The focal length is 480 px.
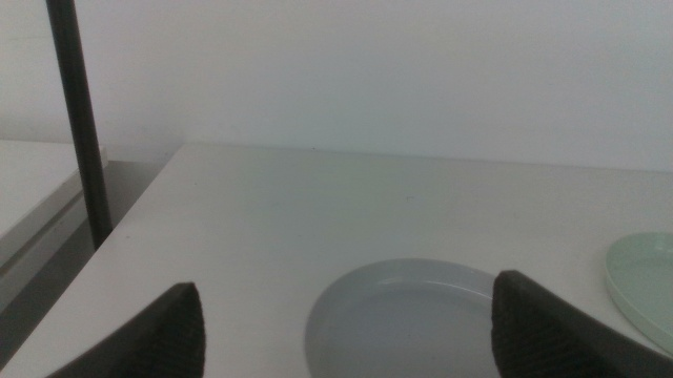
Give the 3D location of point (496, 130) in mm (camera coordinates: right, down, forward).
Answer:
(209, -76, 622)

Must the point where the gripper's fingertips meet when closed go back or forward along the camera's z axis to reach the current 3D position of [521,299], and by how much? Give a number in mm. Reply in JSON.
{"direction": "back", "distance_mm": 18}

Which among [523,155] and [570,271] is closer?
[570,271]

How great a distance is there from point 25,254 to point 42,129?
244mm

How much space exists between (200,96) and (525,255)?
1.399 ft

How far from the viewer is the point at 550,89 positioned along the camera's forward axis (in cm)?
59.5

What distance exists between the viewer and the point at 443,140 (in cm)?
62.9

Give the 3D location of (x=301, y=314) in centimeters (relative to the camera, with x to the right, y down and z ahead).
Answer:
(-2.6, 9.4, 35.7)

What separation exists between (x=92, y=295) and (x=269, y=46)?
1.144 feet

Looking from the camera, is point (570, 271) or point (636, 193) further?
point (636, 193)

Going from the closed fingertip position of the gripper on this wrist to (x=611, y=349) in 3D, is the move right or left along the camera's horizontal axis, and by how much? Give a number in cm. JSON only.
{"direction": "right", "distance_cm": 4.2}

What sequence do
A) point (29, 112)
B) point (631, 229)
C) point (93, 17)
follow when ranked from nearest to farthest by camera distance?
point (631, 229) → point (93, 17) → point (29, 112)

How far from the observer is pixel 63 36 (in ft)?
1.191

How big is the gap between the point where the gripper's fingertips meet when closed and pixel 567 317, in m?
0.050

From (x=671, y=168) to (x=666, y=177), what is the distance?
0.018 meters

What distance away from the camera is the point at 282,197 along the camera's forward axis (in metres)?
0.520

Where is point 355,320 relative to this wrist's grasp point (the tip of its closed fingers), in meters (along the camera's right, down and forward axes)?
(0.011, 0.067, 0.234)

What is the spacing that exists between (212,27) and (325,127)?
0.182 m

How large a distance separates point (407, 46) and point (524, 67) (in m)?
0.145

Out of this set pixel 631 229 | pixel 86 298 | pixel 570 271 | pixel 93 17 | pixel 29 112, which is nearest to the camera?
pixel 86 298

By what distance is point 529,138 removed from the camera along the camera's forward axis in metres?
0.626

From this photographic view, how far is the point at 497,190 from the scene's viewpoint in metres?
0.570

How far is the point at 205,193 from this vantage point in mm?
520

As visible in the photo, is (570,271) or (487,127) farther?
(487,127)

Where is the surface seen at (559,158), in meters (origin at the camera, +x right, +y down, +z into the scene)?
(0.299, -0.041, 0.640)

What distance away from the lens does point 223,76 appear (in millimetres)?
596

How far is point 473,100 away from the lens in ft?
1.979
